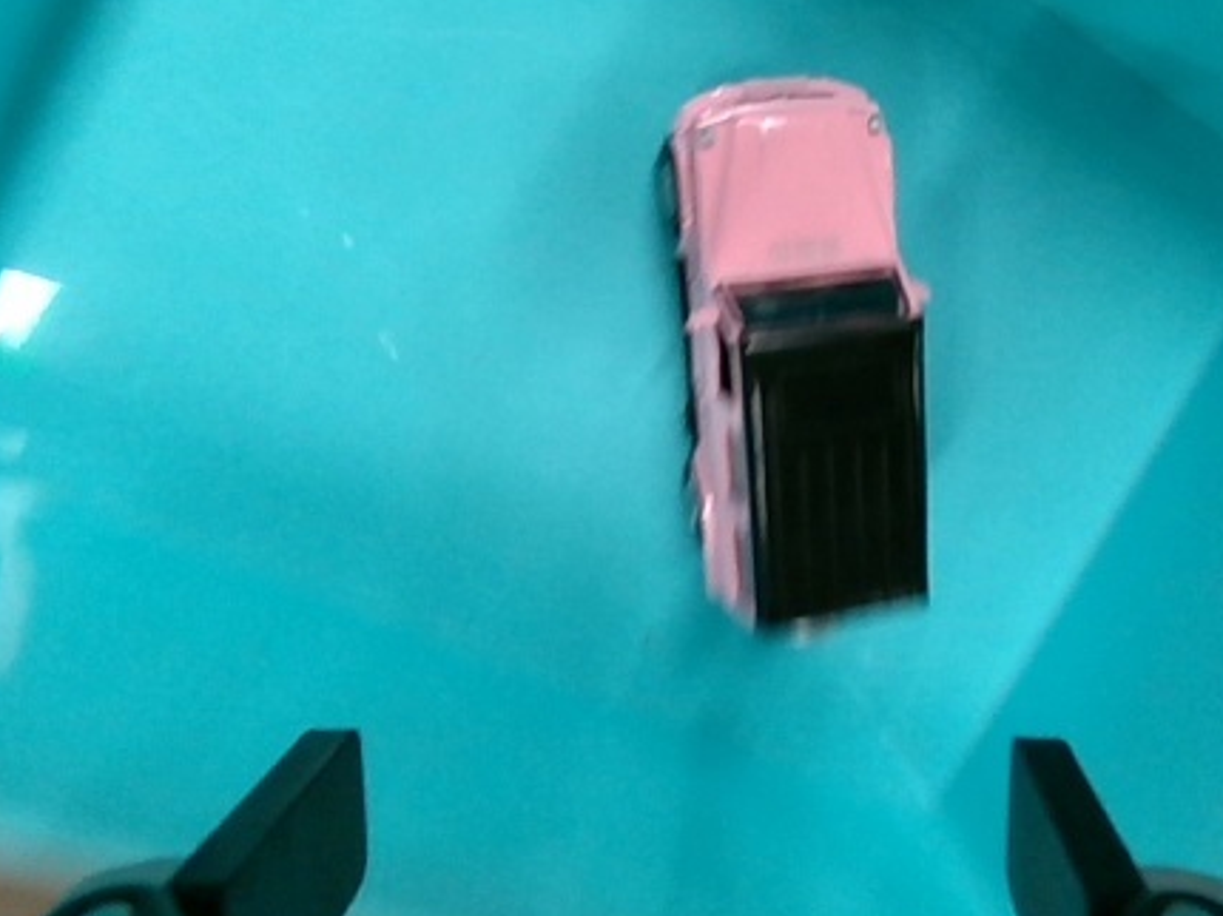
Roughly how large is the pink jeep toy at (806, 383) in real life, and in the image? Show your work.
Real size ≈ 12.2 cm
Opposite edges: (779, 81), (827, 617)
Apparent size = √((827 - 779)² + (617 - 81)²) = 538 px
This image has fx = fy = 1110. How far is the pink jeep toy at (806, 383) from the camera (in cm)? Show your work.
Distance = focal length × real size / apparent size = 1110 × 12.2 / 538 = 25.2 cm
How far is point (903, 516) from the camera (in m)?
0.25
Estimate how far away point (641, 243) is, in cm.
26.8
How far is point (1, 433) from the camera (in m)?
0.24
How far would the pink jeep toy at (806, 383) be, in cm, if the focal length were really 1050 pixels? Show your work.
Distance = focal length × real size / apparent size = 1050 × 12.2 / 538 = 23.8 cm
